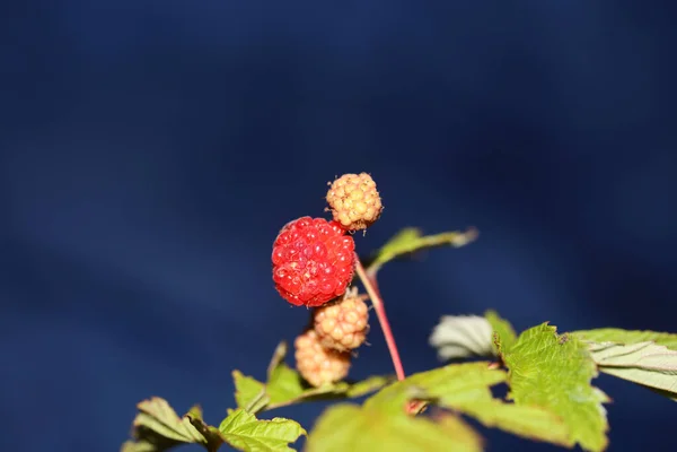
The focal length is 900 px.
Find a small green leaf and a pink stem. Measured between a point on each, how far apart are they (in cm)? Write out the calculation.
Small green leaf: pixel (416, 244), depth ≈ 17.3 cm
Pink stem: pixel (380, 315), depth ≈ 14.9 cm
Difference in the image plane ≈ 1.4 cm
Depth difference = 17.3 - 14.9 = 2.4 cm
Straight-line distance = sqrt(difference in the image plane^2 + depth difference^2) = sqrt(1.4^2 + 2.4^2) = 2.8 cm
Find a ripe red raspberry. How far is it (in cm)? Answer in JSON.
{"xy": [313, 261], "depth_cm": 14.3}
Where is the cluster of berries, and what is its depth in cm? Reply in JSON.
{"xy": [326, 277], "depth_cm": 14.4}
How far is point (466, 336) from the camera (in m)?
0.165
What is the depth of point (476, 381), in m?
0.120
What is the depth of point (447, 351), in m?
0.173
